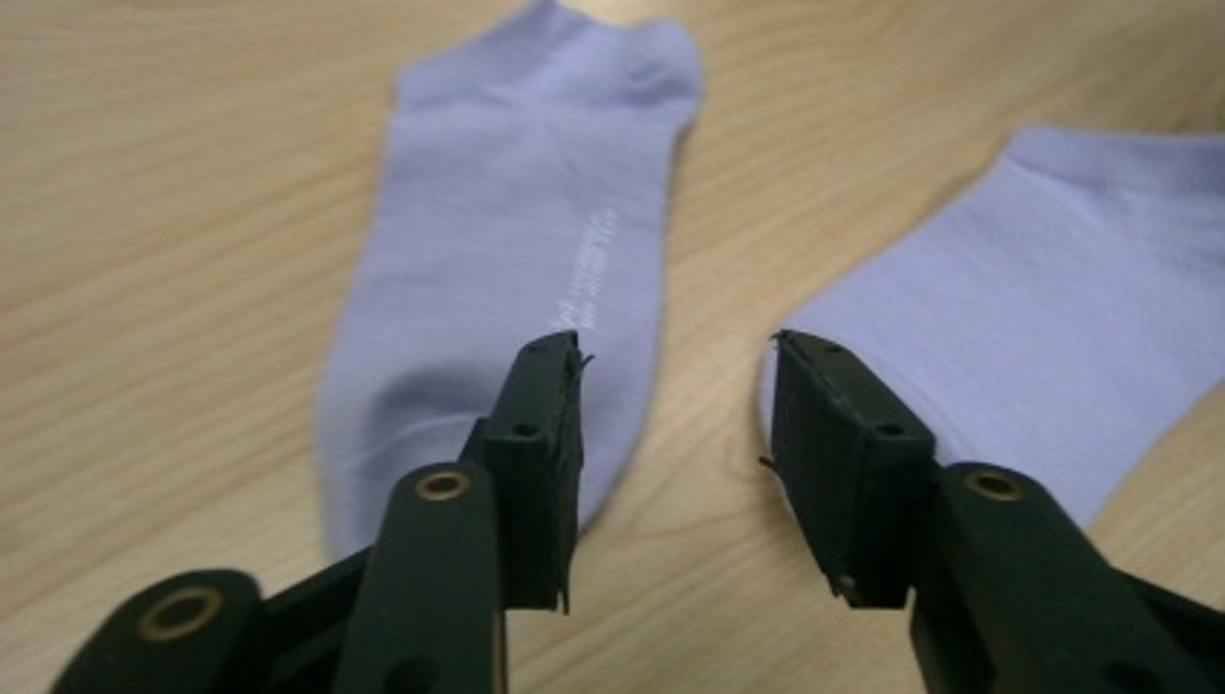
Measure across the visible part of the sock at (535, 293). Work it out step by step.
Physical size ≈ 8.0 cm
Endpoints: (362, 263), (655, 314)
Apparent size = √((655 − 362)² + (314 − 263)²) = 297 px
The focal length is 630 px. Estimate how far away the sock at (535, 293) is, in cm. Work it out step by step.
Depth = focal length × physical size / apparent size = 630 × 8.0 / 297 = 17.0 cm
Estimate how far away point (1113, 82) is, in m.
0.224
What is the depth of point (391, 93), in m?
0.200
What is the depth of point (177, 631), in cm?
5.3
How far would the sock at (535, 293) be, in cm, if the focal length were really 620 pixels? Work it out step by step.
Depth = focal length × physical size / apparent size = 620 × 8.0 / 297 = 16.7 cm
